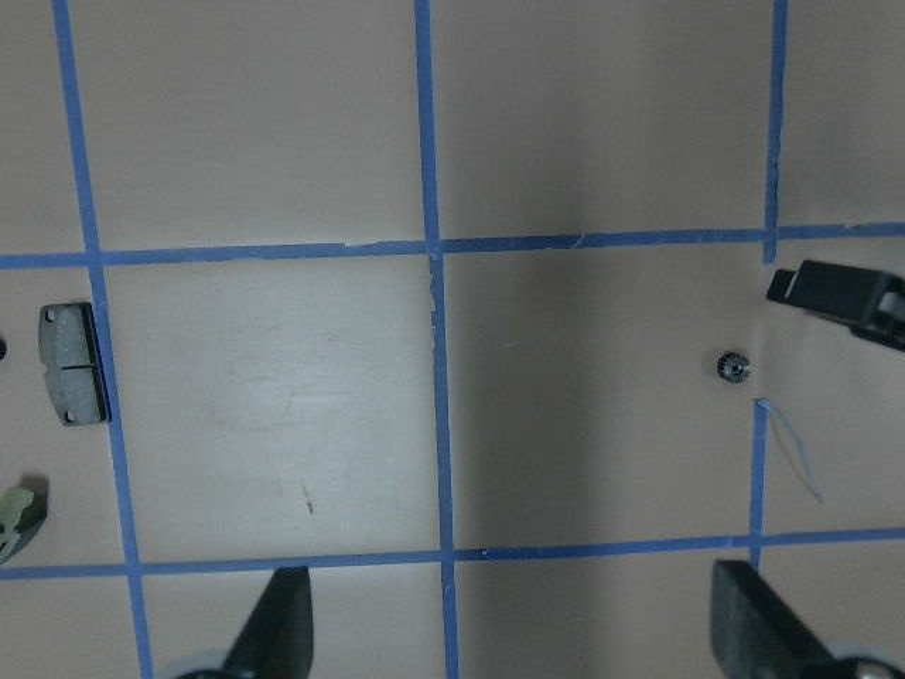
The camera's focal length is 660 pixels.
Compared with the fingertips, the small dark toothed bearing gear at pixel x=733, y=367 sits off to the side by 18.9 cm right.
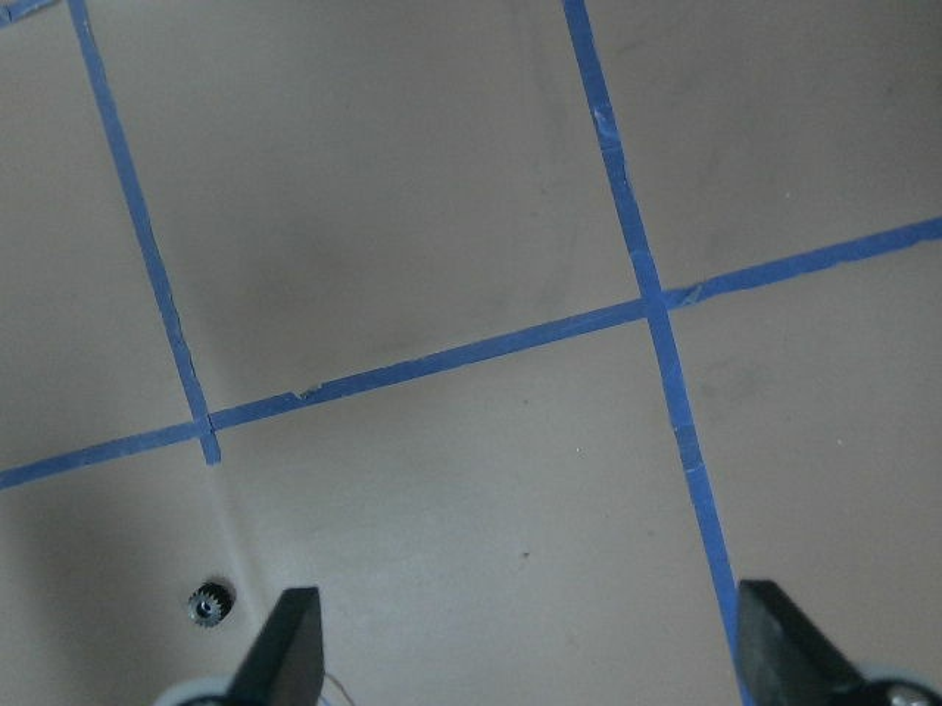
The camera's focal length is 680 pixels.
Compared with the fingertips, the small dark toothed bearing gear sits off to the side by 15.9 cm left.
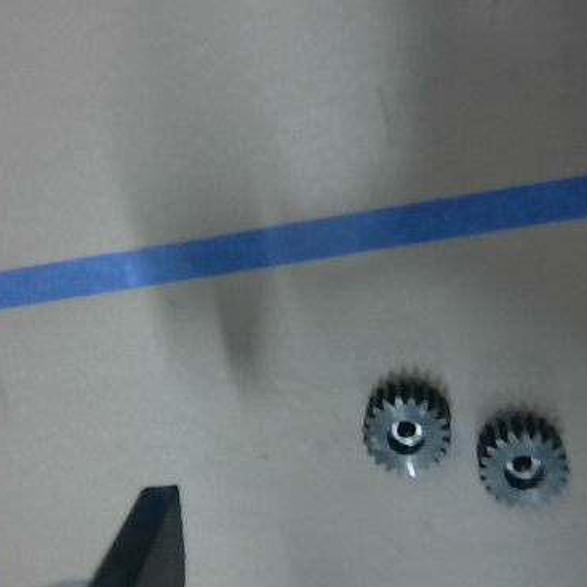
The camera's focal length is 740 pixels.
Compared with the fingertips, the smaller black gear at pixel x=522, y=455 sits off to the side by 3.5 cm right.
